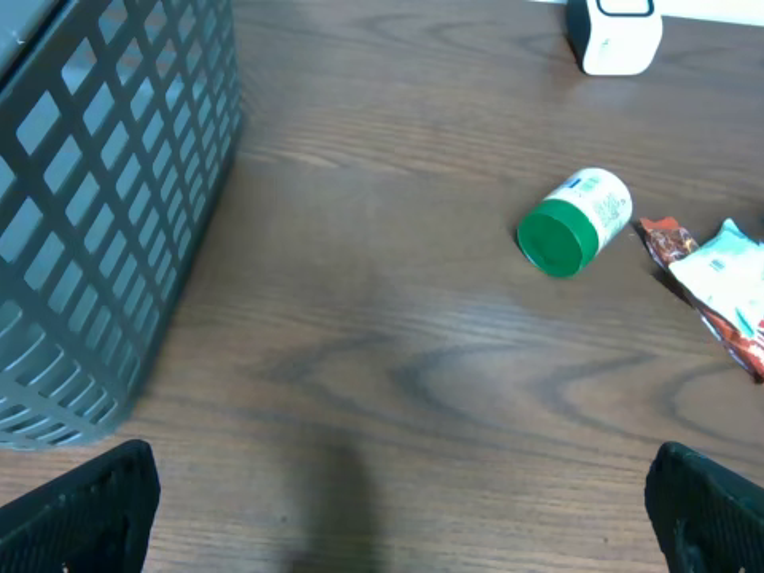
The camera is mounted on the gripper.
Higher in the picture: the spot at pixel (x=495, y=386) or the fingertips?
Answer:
the spot at pixel (x=495, y=386)
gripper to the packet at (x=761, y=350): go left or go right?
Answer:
right
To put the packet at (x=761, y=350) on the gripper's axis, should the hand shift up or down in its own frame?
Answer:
down
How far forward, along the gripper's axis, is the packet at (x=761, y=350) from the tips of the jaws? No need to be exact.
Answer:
289 mm
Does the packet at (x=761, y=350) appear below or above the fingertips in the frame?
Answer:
above
